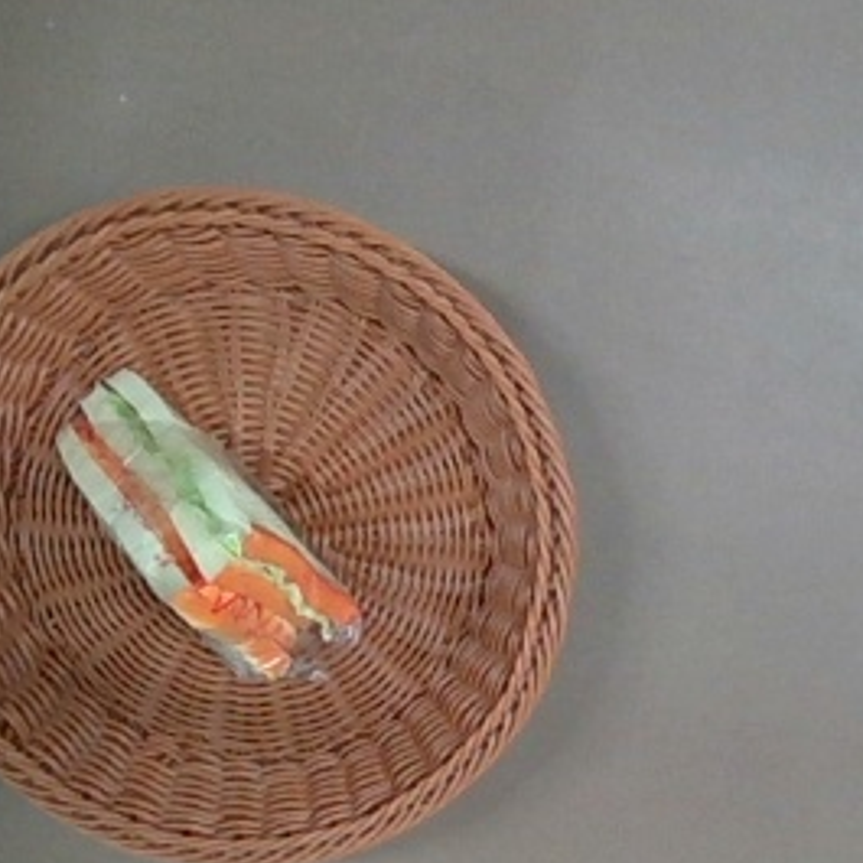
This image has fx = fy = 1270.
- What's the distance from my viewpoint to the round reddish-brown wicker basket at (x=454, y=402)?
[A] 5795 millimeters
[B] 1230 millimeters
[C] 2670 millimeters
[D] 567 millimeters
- D
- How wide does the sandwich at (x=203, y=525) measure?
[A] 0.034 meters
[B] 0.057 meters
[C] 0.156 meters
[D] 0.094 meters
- B
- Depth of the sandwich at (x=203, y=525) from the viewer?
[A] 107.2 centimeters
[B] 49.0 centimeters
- B
